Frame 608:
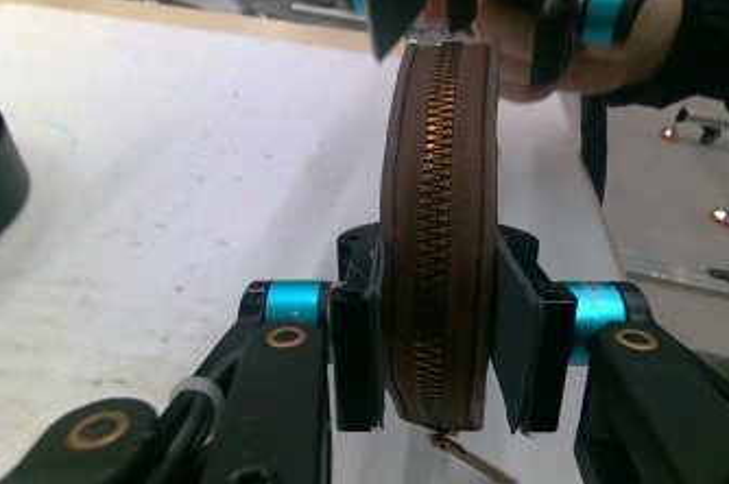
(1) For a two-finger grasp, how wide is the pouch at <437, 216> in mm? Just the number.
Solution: 22
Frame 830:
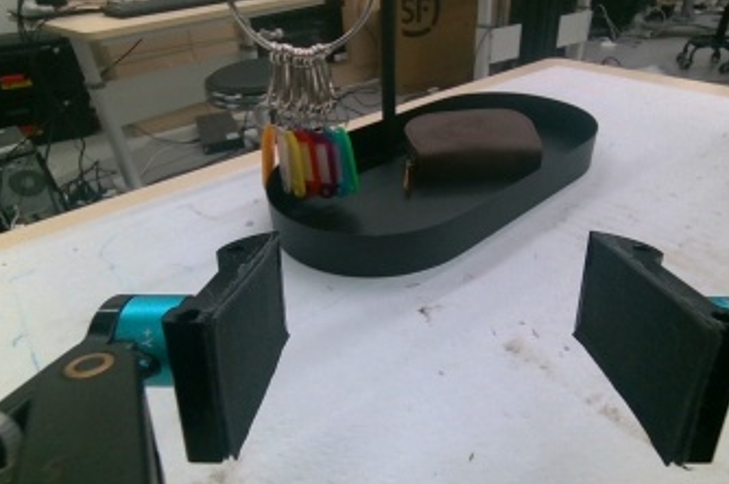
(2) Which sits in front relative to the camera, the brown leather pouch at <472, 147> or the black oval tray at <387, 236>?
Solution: black oval tray
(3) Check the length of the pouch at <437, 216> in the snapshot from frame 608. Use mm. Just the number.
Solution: 90
